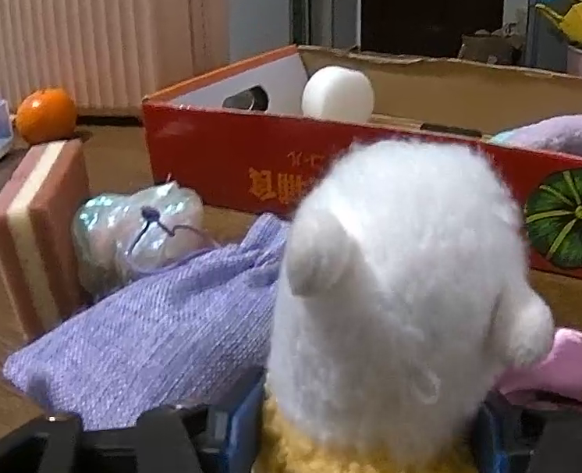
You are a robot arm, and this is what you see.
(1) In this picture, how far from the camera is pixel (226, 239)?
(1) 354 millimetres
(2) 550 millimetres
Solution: 1
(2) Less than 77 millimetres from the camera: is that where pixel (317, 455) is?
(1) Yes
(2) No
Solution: 2
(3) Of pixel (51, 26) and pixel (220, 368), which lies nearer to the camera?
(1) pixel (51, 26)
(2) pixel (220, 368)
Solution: 2
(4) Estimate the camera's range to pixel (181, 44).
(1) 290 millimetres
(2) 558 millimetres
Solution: 2
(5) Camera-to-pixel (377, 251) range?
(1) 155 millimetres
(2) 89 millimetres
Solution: 2
